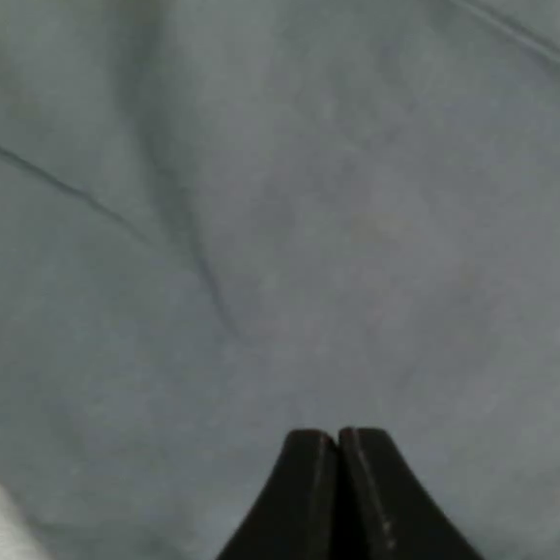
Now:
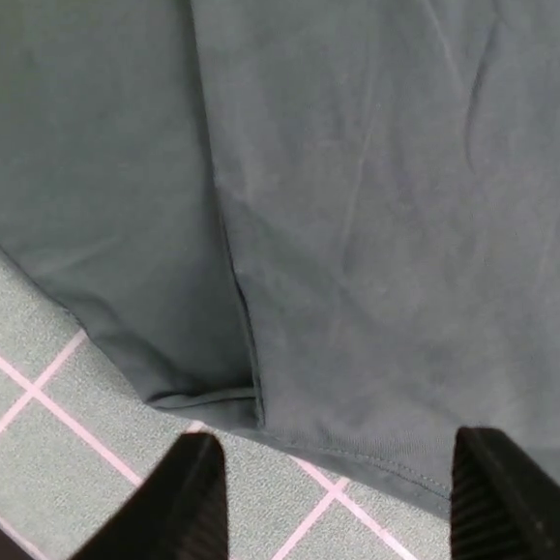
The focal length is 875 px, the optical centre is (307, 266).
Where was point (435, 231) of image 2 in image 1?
[402, 191]
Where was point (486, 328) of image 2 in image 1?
[476, 297]
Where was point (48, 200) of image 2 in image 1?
out of view
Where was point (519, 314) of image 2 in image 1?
[515, 276]
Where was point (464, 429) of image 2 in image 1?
on the gripper
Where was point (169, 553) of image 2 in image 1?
on the gripper
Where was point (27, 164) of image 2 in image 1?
out of view
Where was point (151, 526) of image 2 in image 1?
on the gripper
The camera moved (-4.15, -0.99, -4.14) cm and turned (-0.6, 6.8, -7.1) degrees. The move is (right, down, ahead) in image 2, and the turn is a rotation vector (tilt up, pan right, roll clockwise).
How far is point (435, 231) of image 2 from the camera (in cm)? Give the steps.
In image 1: (402, 191)
Lens distortion: small
Corrected for the turn = (402, 191) rotated by (0.6, -6.8, 7.1) degrees = (307, 188)
Parallax in x = 307 − 435 = -128 px
Pixels from centre = 307 − 307 = 0 px
Depth = (focal length × move right − pixels from centre × move ahead) / parallax = (875 × (-4.15) − 0 × (-4.14)) / (-128) = (-3631.25 − 0) / (-128) = -3631.25 / (-128) = 28.4 cm
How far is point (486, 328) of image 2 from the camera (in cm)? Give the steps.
In image 1: (476, 297)
Lens distortion: small
Corrected for the turn = (476, 297) rotated by (0.6, -6.8, 7.1) degrees = (366, 301)
Parallax in x = 366 − 486 = -120 px
Pixels from centre = 366 − 307 = 59 px
Depth = (focal length × move right − pixels from centre × move ahead) / parallax = (875 × (-4.15) − 59 × (-4.14)) / (-120) = (-3631.25 − (-244.26)) / (-120) = -3386.99 / (-120) = 28.2 cm
